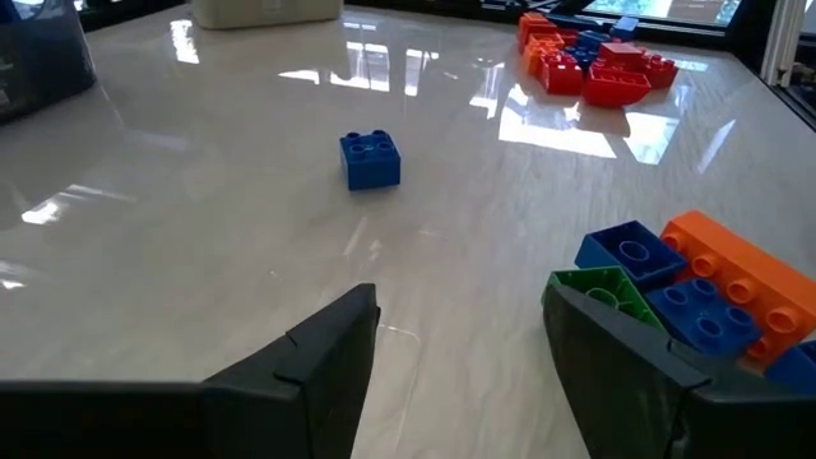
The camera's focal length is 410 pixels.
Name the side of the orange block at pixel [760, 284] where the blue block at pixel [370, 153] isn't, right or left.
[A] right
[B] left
A
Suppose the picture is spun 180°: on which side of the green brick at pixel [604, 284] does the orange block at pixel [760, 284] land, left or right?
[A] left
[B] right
A
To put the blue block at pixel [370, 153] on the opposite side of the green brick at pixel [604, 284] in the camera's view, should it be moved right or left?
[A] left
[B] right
B
